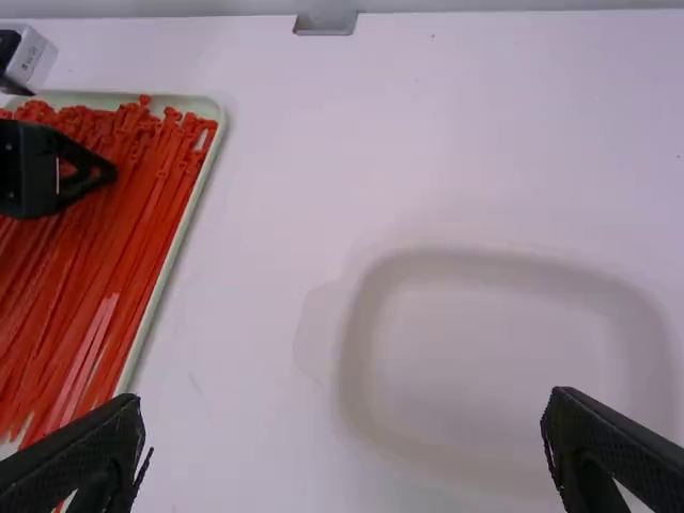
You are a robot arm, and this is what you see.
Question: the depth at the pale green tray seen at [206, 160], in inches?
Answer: 14.5 inches

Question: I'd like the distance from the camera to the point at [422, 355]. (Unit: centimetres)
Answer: 28.1 centimetres

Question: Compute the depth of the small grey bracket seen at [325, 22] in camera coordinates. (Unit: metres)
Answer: 0.430 metres

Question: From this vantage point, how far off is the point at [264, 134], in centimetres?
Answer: 38.4 centimetres

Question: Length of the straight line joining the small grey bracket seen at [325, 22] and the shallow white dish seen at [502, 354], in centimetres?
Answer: 36.6 centimetres

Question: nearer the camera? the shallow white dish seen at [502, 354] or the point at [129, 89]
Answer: The shallow white dish seen at [502, 354]

